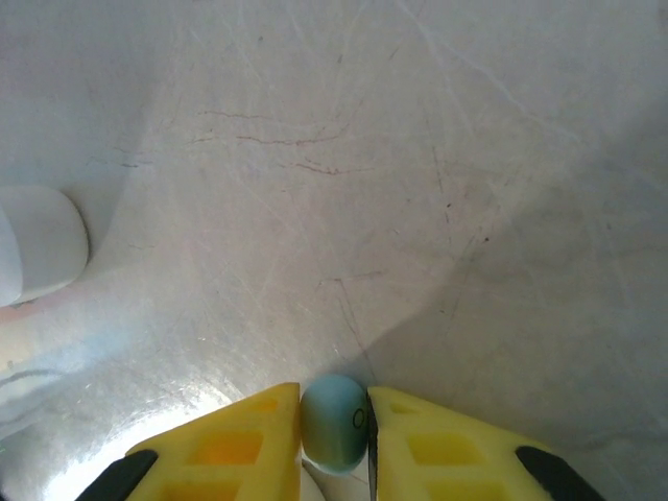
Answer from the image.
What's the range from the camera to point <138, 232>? Estimated at 13.3 centimetres.
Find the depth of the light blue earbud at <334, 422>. It's about 8.3 centimetres away.
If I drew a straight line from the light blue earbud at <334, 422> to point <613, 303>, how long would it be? Looks like 5.4 centimetres.
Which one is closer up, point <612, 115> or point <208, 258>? Point <612, 115> is the nearer one.
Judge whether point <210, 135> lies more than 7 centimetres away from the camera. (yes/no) Yes
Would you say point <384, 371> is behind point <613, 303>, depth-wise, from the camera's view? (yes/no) Yes
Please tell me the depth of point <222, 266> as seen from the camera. It's roughly 11.3 centimetres from the lens.
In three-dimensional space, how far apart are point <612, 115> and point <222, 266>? My estimate is 9.2 centimetres.
